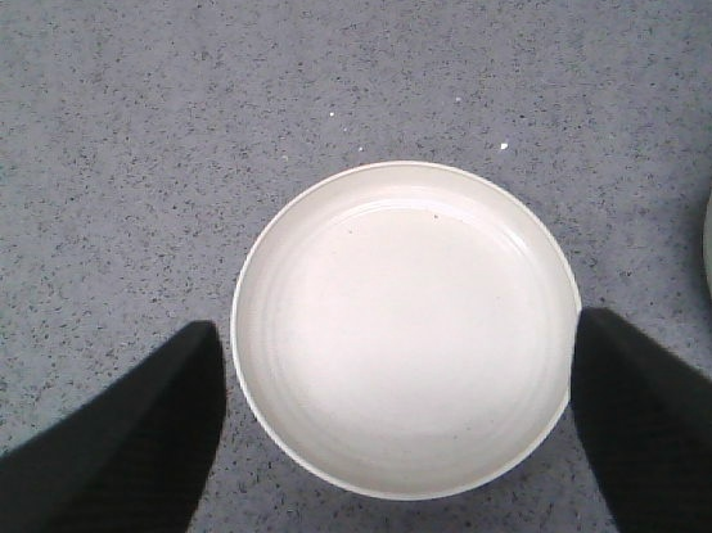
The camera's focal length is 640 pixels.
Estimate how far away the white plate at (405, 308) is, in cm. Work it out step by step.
Physical size: about 19.3 cm
Edges: (381, 495), (425, 163)
Size in the image = sqrt((425 - 381)^2 + (495 - 163)^2) = 335 px
Distance = focal length * physical size / size in the image = 640 * 19.3 / 335 = 36.9 cm
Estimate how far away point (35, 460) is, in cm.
7.4
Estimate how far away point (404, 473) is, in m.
0.32
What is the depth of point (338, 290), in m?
0.38
